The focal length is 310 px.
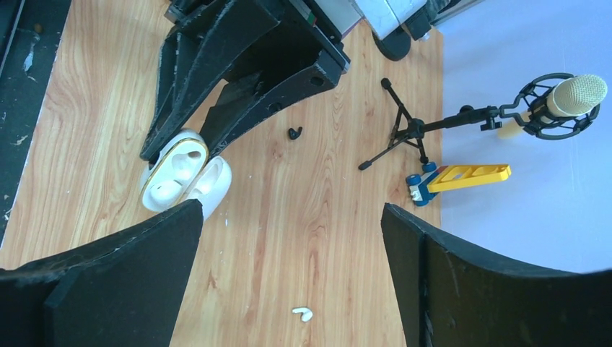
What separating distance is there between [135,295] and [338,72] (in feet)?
0.463

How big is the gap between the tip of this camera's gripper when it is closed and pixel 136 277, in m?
0.074

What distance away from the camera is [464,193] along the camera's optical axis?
25.89 inches

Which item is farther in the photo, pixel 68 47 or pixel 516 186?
pixel 516 186

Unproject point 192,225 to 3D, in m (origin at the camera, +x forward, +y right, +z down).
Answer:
(0.137, -0.049, 0.024)

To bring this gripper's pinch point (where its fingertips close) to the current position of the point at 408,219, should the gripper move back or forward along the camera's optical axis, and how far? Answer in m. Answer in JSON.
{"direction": "back", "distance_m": 0.036}

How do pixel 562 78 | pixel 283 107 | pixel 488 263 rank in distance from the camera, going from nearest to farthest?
pixel 488 263, pixel 283 107, pixel 562 78

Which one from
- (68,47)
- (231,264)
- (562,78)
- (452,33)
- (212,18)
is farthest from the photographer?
(452,33)

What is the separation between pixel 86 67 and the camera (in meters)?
0.333

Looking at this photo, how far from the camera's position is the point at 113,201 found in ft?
1.097

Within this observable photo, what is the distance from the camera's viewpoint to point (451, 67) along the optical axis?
2.436ft

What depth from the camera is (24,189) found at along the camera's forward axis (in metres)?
0.294

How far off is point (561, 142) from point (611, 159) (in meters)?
0.070

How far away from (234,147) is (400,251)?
1.110 feet

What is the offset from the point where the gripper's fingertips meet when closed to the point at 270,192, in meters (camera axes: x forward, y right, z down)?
(0.298, -0.041, 0.012)

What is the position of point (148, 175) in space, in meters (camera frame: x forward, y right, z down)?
(0.183, -0.092, 0.002)

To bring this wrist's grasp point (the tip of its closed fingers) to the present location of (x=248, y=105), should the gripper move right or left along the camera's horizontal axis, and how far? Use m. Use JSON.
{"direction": "left", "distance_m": 0.027}

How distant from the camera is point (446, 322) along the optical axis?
81 millimetres

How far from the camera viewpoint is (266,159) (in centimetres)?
45.0

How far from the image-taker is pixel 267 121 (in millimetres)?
457

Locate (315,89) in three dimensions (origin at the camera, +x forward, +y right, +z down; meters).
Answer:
(0.177, 0.007, -0.047)

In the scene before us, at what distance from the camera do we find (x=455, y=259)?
3.06 inches

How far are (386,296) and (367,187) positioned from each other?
200mm

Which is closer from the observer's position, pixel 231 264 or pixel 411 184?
pixel 231 264

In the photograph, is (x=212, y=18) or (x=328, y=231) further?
(x=328, y=231)

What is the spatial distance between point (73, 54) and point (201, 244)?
25.3cm

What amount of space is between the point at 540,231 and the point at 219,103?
58.8cm
